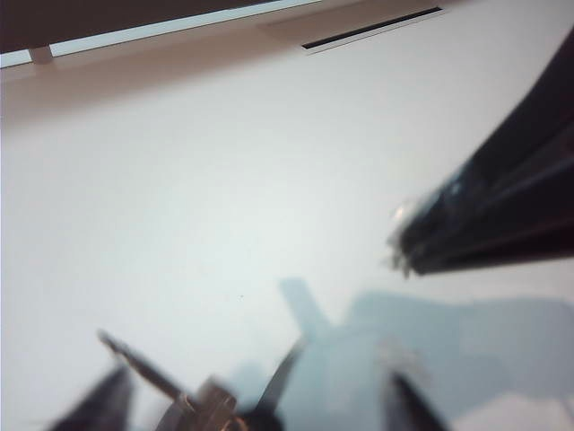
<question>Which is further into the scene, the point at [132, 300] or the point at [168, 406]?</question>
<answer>Between the point at [132, 300] and the point at [168, 406], the one lying at greater depth is the point at [132, 300].</answer>
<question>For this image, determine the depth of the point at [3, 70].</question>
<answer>From the viewpoint of this photo, the point at [3, 70] is 47.7 cm away.</answer>
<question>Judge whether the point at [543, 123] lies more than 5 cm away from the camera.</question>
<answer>Yes</answer>
